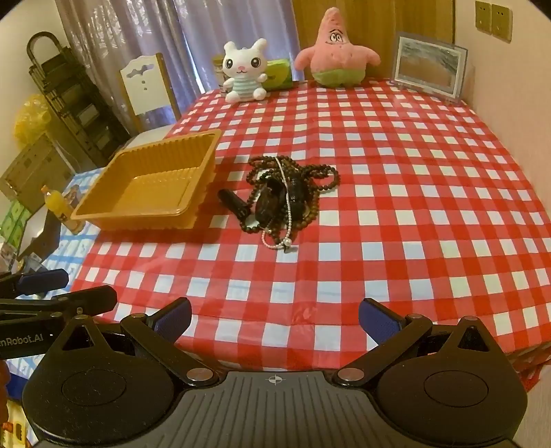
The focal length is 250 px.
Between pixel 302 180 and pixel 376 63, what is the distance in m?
0.545

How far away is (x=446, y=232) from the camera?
0.301 meters

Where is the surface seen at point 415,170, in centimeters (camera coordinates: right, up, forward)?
(24.4, 11.6, 38.6)

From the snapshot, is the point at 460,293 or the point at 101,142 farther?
the point at 101,142

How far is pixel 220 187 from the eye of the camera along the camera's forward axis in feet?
1.456

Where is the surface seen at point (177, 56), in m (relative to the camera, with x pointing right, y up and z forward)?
(-0.667, 1.252, 1.358)

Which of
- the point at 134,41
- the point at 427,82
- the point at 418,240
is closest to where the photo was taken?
the point at 418,240

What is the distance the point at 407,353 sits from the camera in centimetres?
6.5

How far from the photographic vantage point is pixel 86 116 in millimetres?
1600

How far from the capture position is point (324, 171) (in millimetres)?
417

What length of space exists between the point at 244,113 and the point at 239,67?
0.454 feet

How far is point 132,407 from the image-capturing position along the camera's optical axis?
0.040 m

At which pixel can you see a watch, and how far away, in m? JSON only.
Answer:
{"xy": [280, 197], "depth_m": 0.372}

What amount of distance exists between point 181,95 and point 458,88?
1773mm

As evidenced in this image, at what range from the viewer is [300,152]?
473 mm

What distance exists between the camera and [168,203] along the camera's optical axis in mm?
439

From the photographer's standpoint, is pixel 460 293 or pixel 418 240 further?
pixel 418 240

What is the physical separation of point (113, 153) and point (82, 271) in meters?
2.032
